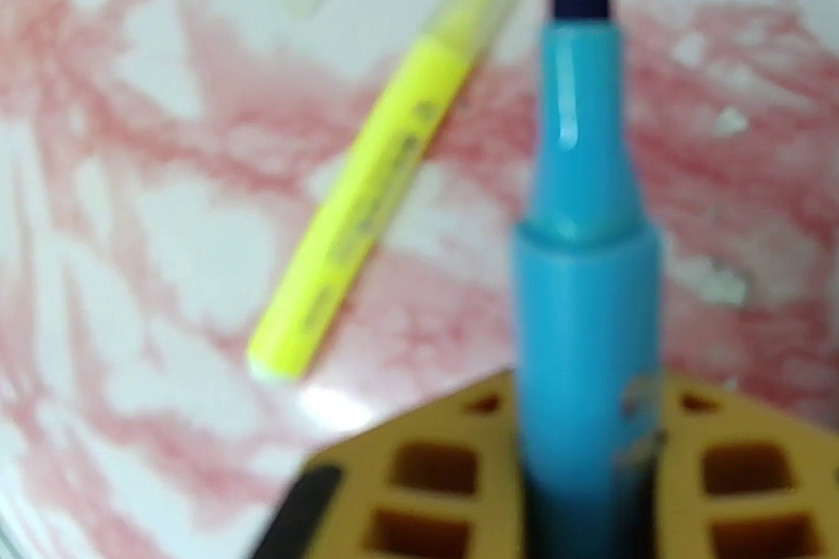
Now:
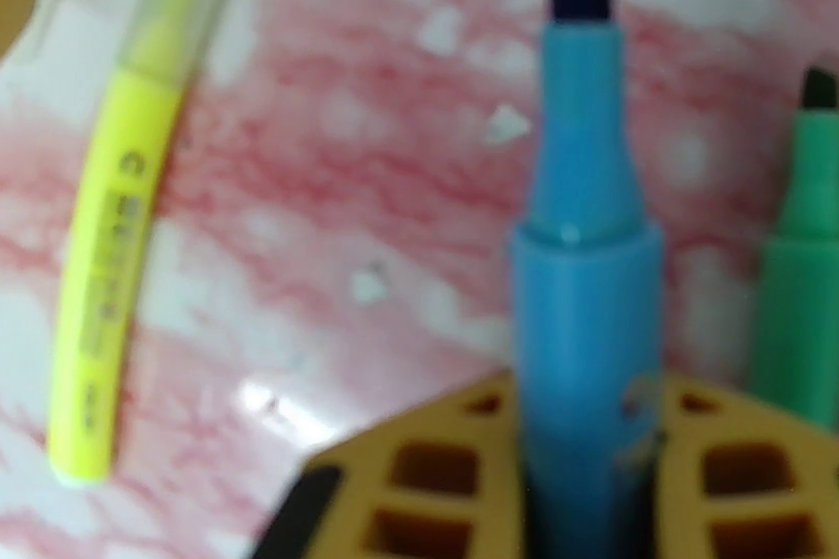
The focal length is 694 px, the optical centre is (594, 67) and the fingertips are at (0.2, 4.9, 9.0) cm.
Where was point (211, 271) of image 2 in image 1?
[468, 206]
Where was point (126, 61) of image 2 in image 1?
[431, 31]
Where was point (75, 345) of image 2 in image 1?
[324, 251]
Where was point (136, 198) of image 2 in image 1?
[418, 139]
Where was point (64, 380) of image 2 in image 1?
[299, 280]
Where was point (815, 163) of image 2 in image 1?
out of view
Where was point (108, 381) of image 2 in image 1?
[340, 288]
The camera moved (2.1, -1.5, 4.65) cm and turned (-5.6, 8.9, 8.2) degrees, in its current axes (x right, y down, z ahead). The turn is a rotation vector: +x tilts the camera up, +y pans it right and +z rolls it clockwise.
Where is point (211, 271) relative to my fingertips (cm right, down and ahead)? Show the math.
Match in image 1: (468, 206)
Lens distortion: too large to triangulate
Estimated depth: about 10.8 cm
Right of the camera: about -7.1 cm
Down from the camera: about 3.8 cm
Offset = (right, down, depth) - fingertips = (-7.1, 3.8, 10.8) - (0.2, 4.9, 9.0) = (-7.3, -1.1, 1.8) cm
Between the fingers? no
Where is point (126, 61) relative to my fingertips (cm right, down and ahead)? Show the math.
Match in image 1: (431, 31)
Lens distortion: too large to triangulate
Estimated depth: about 10.2 cm
Right of the camera: about -8.5 cm
Down from the camera: about -0.1 cm
Offset = (right, down, depth) - fingertips = (-8.5, -0.1, 10.2) - (0.2, 4.9, 9.0) = (-8.7, -5.0, 1.2) cm
Between the fingers? no
